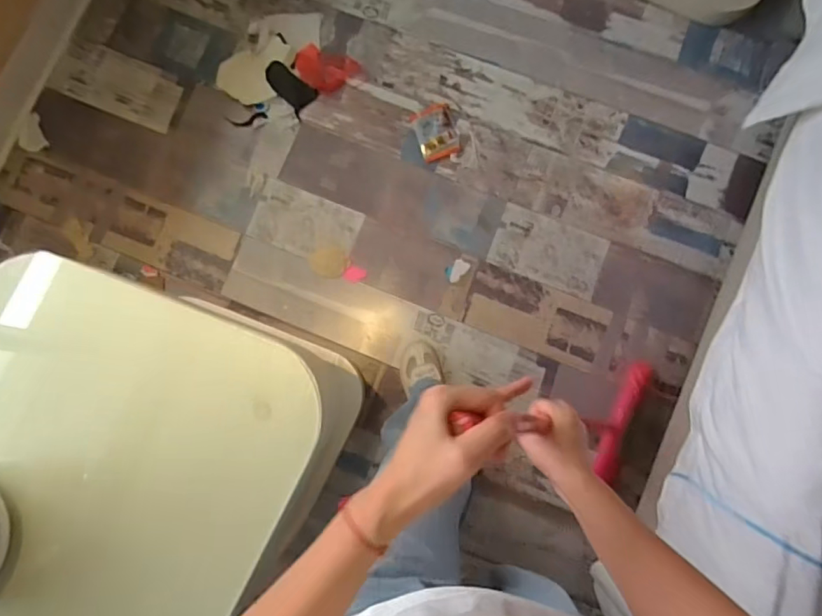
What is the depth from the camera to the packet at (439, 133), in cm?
134.8
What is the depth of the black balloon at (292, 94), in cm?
136.1
